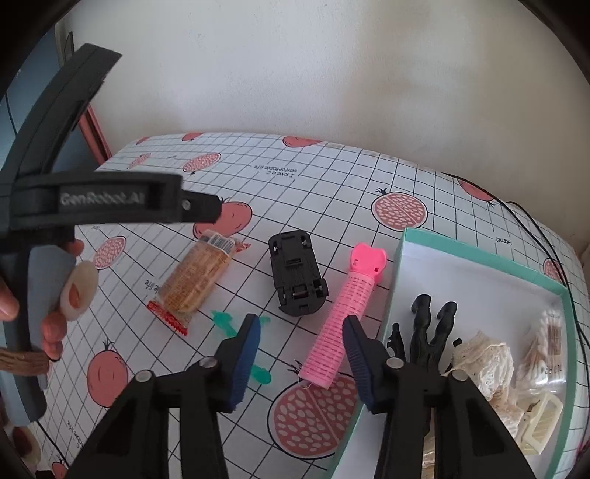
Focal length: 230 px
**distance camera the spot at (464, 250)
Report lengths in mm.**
Around 159 mm

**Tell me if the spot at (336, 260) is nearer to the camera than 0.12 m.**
No

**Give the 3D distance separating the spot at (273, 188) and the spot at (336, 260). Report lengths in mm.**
Around 128 mm

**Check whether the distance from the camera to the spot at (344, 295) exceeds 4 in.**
Yes

